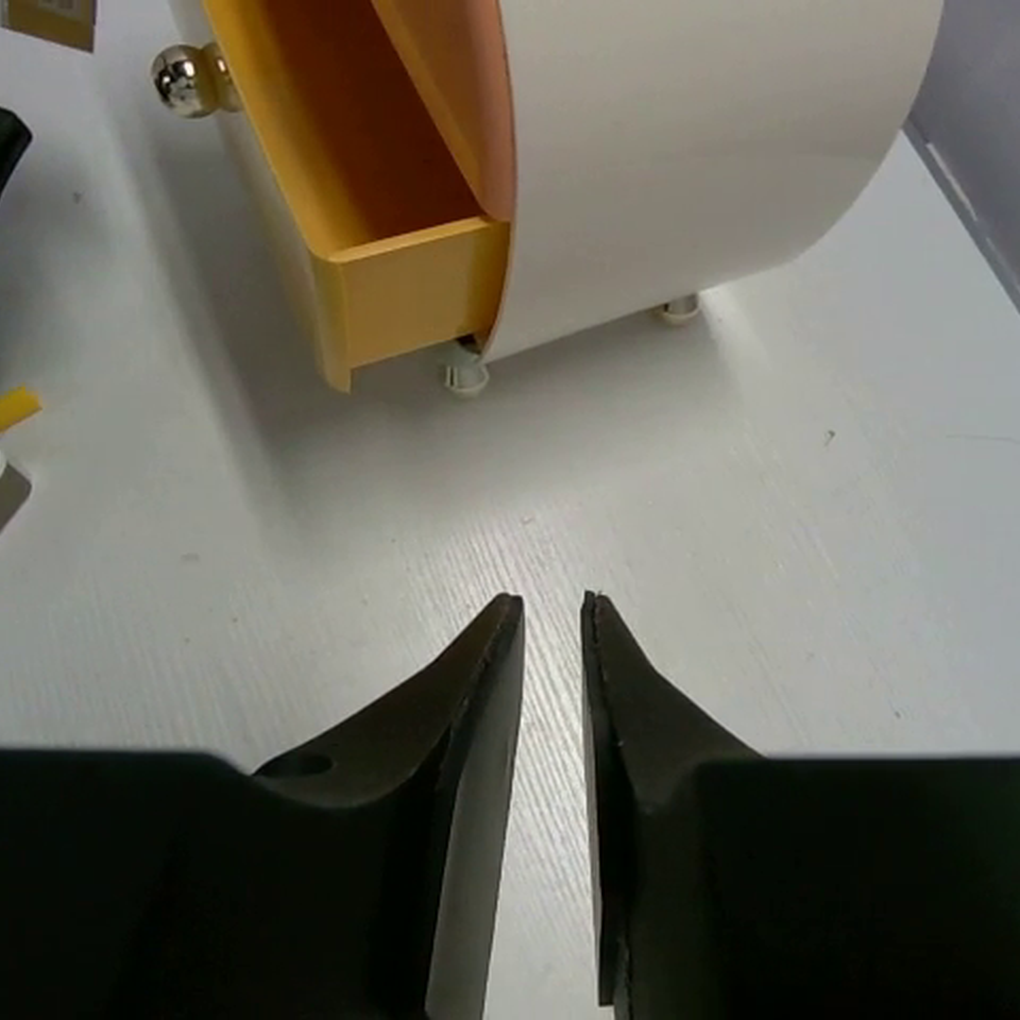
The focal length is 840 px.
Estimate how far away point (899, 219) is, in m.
0.528
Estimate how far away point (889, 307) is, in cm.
50.2
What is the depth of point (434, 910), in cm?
6.8
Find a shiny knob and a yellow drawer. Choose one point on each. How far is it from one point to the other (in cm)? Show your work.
Shiny knob: at (192, 75), depth ~ 28.2 cm
Yellow drawer: at (404, 253), depth ~ 24.8 cm
Offset in the image plane ~ 10.9 cm
Depth offset = 28.2 - 24.8 = 3.4 cm
Straight-line distance = sqrt(offset in the image plane**2 + depth offset**2) = sqrt(10.9**2 + 3.4**2) = 11.4 cm
